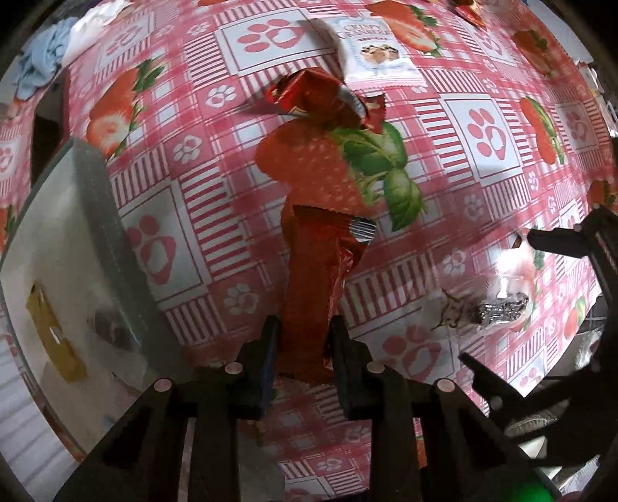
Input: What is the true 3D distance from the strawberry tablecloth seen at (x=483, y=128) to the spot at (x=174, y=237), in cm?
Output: about 22.4 centimeters
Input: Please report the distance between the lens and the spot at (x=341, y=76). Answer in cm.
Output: about 11.4 centimeters
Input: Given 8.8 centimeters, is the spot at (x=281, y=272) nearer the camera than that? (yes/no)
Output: no
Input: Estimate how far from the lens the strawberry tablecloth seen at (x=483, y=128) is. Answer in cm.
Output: about 11.7 centimeters
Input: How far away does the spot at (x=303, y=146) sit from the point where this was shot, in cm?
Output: about 11.7 centimeters
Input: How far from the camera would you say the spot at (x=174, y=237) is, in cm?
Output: about 12.0 centimeters
